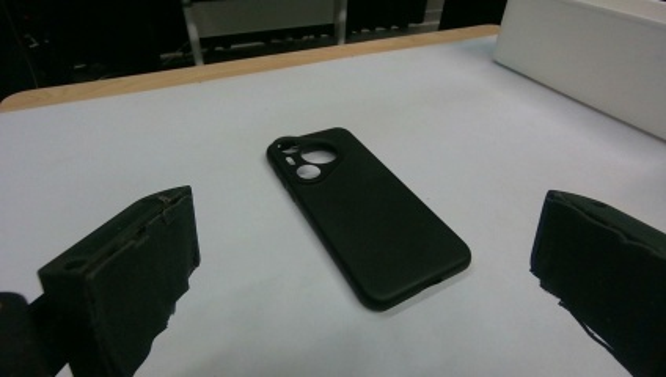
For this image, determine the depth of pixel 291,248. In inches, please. 8
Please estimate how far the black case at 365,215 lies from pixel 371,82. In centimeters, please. 23
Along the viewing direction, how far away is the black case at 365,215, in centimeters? 23
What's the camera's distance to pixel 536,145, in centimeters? 32
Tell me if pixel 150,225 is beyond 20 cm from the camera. no
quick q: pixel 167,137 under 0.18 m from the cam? no
